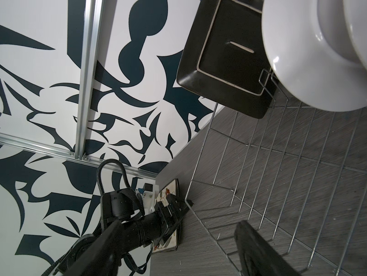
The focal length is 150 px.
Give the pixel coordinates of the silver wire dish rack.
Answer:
(279, 149)

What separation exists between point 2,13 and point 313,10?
0.586 m

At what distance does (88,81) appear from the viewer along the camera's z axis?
43.9 cm

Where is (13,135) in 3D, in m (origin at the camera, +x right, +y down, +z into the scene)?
(-0.715, -0.010, 0.630)

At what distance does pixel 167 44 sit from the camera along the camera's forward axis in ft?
1.349

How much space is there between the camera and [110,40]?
0.396 meters

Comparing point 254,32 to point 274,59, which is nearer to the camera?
point 274,59

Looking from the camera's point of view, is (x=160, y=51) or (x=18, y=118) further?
(x=18, y=118)

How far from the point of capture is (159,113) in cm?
58.2

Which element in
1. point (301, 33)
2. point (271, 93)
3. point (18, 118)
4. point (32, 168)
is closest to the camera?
point (301, 33)

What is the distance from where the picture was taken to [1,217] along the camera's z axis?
20.43 inches

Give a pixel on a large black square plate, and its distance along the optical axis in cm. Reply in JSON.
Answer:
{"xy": [227, 55], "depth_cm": 30.0}

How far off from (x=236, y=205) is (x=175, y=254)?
302 mm

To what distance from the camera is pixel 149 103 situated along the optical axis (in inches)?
21.51

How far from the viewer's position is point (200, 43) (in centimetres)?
29.7

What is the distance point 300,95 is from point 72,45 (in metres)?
0.507

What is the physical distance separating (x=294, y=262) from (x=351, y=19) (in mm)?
292

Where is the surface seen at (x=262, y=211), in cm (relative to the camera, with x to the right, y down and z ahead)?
(15.4, 13.5, 30.4)

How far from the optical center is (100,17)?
335 mm
